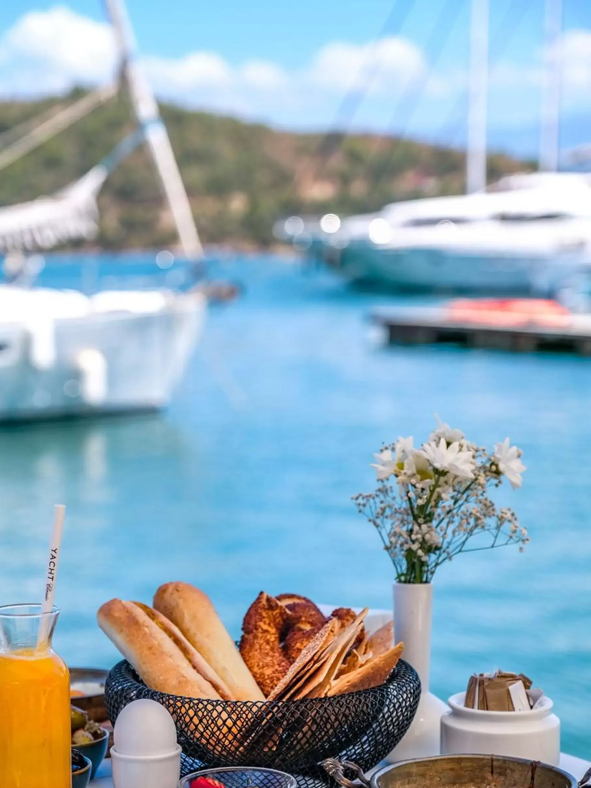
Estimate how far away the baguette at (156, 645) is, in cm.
181.7
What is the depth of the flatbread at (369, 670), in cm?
180.4
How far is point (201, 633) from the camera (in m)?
1.89
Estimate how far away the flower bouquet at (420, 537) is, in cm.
194.3
